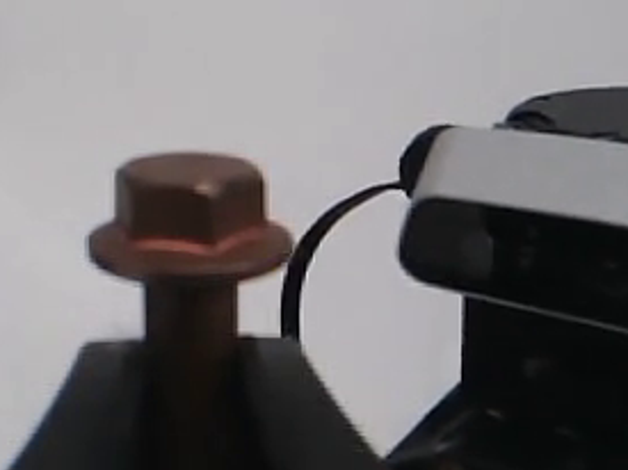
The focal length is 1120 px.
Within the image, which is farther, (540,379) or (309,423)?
(540,379)

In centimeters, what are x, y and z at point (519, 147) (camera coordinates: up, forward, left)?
(1.5, 19.0, -3.3)

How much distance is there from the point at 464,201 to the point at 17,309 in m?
0.50

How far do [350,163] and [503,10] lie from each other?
0.13 m

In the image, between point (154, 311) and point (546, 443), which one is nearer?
point (154, 311)

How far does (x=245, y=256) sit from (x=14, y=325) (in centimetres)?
54.9

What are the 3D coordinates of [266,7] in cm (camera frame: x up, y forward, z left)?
(14.4, 70.7, 2.9)

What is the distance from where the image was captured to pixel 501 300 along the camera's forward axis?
0.19 meters

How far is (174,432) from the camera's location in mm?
108

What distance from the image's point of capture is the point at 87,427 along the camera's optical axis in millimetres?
95

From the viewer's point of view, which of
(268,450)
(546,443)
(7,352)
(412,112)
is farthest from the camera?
(412,112)

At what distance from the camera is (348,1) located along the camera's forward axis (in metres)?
0.70

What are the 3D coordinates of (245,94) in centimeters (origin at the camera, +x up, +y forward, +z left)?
(9.0, 71.8, 4.3)

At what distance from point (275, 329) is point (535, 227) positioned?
0.55 metres

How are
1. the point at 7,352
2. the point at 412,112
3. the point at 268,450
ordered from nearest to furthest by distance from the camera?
1. the point at 268,450
2. the point at 7,352
3. the point at 412,112

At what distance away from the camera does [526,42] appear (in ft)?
2.22

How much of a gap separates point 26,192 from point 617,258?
0.64 meters

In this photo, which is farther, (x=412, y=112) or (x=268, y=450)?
(x=412, y=112)

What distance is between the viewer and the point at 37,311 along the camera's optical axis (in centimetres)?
65.9

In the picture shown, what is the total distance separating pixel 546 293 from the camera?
7.37 inches

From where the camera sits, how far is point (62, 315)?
0.67 metres

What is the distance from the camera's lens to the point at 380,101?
2.299 feet

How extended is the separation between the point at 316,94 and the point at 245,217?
1.989ft
